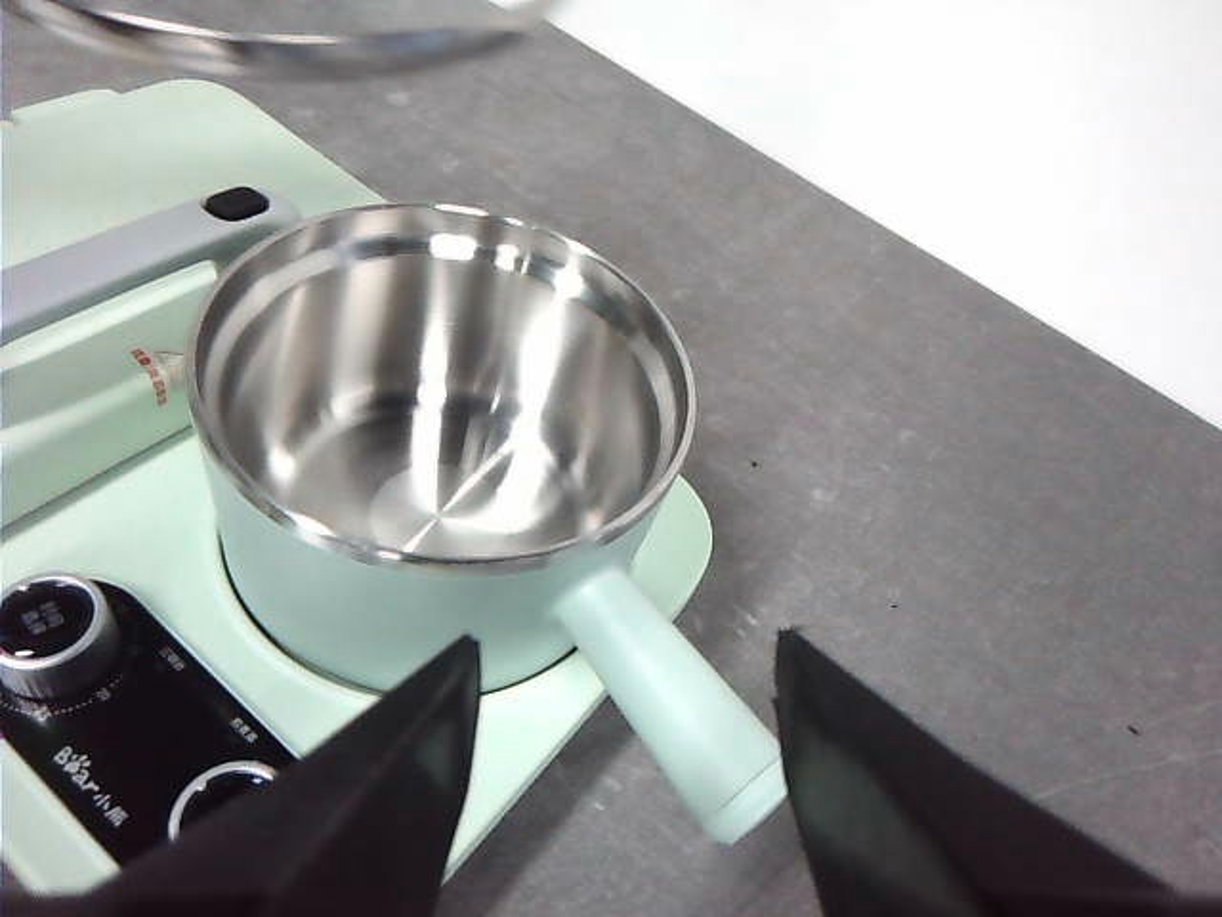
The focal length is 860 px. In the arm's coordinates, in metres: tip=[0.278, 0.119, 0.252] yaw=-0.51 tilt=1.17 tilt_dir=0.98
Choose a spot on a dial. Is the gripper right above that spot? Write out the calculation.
Dial: at (62, 639)
Going straight down, the gripper lands: below the image
Gap right in the image ≈ -0.140 m
Gap up in the image ≈ 0.076 m
Image right, in the arm's axes = (cos(yaw), sin(yaw)) = (cos(-0.51), sin(-0.51)) = (0.873, -0.488)
Image up, in the arm's axes = (-sin(yaw), cos(yaw)) = (0.488, 0.873)
Move = gap right · image right + gap up · image up = -0.140 · (0.873, -0.488) + 0.076 · (0.488, 0.873) = (-0.085, 0.135) m
Goal = tip + move = (0.278, 0.119) + (-0.085, 0.135) = (0.193, 0.254) m
Distance to move = √((-0.085)² + 0.135²) = 0.160 m
Lined up (within 0.02 m)? 0.160 ≥ 0.02, so no
